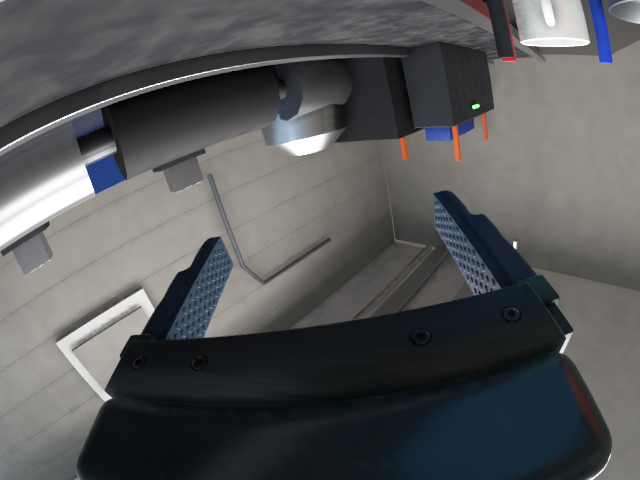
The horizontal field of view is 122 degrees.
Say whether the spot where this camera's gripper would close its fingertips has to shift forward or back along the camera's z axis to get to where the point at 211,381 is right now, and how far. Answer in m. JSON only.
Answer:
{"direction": "back", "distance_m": 0.094}

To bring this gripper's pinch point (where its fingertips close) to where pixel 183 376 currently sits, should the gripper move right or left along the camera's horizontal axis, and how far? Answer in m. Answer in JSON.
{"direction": "left", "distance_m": 0.035}

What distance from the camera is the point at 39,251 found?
4.139 ft

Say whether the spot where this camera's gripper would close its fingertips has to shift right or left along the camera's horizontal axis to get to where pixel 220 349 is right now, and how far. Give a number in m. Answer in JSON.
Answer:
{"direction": "left", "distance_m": 0.027}

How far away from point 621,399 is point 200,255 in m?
4.10

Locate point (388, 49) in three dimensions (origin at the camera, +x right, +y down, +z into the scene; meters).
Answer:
(0.158, -0.440, 0.588)

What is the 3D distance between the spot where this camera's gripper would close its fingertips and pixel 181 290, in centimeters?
7.6

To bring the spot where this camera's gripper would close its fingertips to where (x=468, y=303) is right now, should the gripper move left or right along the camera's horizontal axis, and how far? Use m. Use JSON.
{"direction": "right", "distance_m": 0.029}

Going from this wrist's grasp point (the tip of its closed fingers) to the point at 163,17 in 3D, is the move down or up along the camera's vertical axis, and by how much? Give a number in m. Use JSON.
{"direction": "up", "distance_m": 0.172}

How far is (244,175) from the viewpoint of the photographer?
355.9 centimetres

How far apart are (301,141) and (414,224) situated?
528.6 centimetres

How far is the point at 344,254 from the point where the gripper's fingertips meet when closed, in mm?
4974

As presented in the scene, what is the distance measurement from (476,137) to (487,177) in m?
0.66

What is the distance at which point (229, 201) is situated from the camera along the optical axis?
3.48 m

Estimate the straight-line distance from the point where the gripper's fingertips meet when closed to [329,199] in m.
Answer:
4.53

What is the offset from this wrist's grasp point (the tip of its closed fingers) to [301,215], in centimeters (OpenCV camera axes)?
(-26.8, -34.6, 415.0)

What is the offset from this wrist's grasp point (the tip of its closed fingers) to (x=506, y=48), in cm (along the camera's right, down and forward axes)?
(19.7, -20.1, 8.1)

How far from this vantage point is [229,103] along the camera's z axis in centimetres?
53.9

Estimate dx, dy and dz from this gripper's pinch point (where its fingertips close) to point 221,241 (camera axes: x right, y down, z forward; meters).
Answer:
(-0.056, 0.005, 0.002)

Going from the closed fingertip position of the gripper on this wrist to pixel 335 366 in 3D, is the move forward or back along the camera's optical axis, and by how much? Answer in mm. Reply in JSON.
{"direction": "back", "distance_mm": 97}
